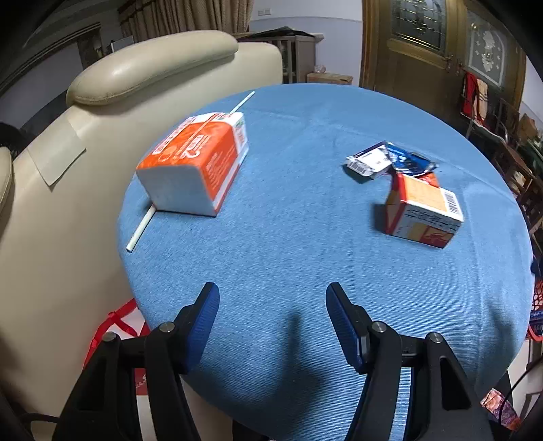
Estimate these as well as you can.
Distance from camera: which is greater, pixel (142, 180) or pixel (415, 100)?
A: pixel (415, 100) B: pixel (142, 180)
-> A
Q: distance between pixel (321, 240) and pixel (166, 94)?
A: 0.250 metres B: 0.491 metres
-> B
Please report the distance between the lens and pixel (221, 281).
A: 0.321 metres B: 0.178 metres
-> B
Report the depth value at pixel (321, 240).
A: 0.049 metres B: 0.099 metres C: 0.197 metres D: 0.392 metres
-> C
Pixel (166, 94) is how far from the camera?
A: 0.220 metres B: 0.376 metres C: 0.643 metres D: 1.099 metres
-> B
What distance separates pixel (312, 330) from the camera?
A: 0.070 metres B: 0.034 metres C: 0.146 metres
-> C
